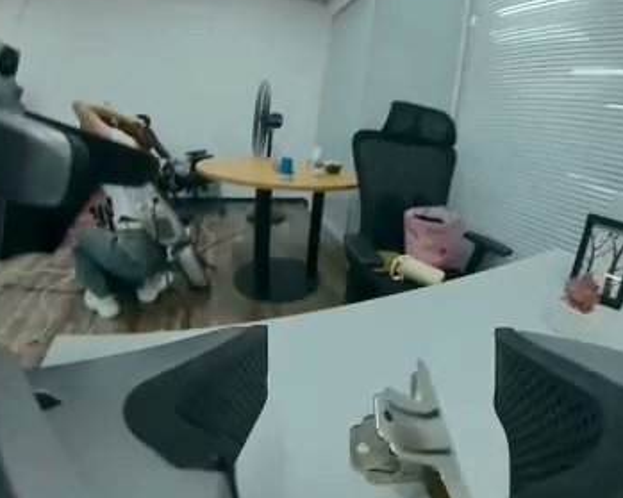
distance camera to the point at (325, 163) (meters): 1.54
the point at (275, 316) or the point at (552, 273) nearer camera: point at (552, 273)
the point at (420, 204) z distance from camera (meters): 1.11
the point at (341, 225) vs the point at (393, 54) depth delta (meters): 1.00
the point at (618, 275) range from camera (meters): 0.28
